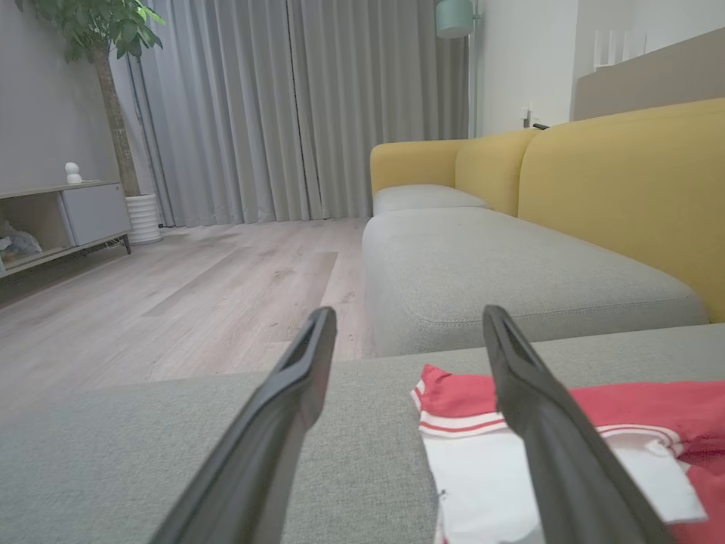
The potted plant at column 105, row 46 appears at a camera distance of 9.0 feet.
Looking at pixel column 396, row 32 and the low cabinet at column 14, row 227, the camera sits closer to the low cabinet at column 14, row 227.
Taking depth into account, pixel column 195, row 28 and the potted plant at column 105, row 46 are 2.7 feet apart.
